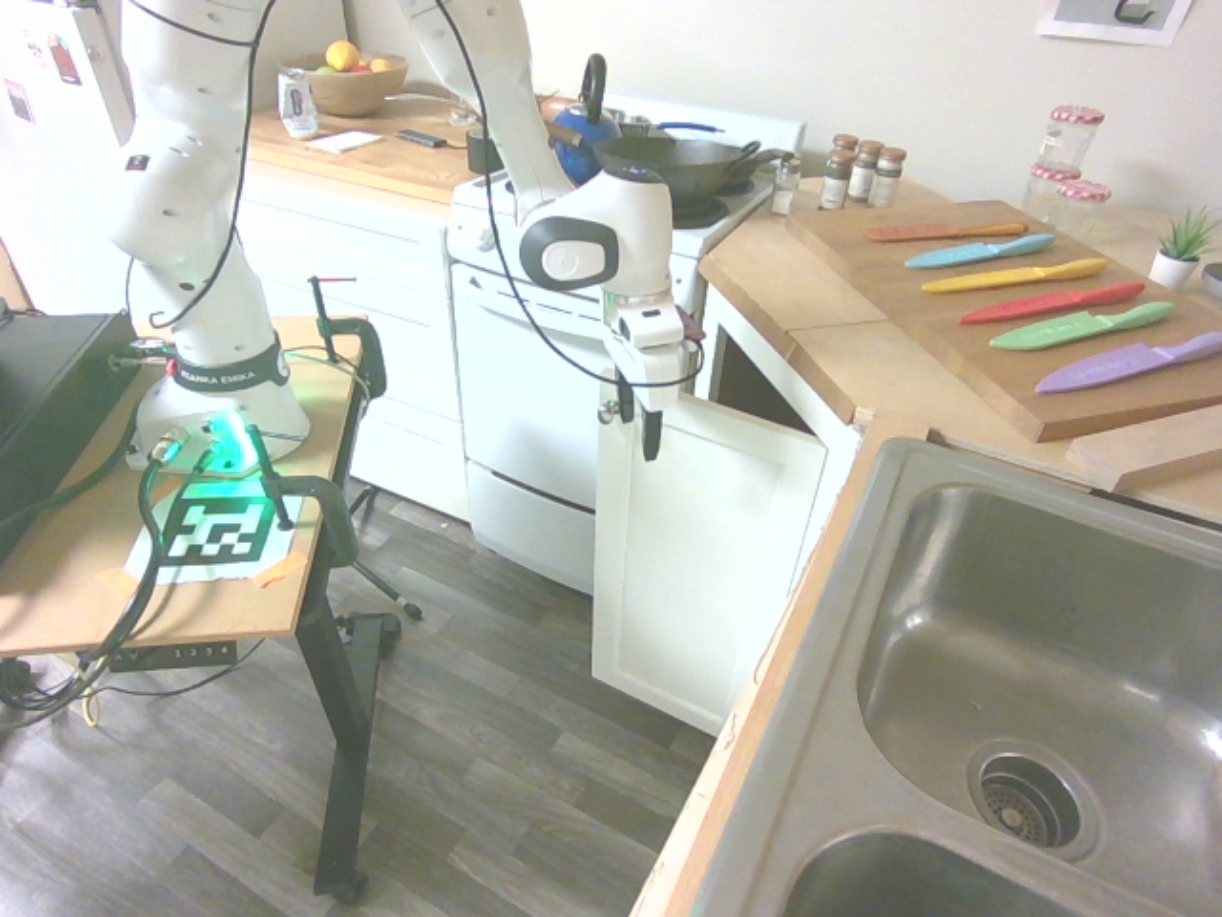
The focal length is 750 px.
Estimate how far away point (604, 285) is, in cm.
89.0
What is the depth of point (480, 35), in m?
0.687
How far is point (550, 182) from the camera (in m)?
0.891
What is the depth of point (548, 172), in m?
0.887
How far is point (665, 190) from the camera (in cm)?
81.9
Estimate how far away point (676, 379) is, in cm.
86.9
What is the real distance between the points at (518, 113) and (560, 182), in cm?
9.3
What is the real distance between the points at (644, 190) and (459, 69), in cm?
21.9
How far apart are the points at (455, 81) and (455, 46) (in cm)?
3.7
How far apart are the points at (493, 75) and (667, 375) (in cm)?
35.6
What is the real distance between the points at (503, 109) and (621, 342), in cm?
29.9
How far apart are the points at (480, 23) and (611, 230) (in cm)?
23.1
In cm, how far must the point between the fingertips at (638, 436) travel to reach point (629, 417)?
4.1
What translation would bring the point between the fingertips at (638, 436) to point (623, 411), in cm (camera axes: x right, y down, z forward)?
-2.0, -3.5, 2.0
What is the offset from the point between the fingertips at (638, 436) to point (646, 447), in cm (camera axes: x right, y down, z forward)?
0.8, 1.6, -4.8
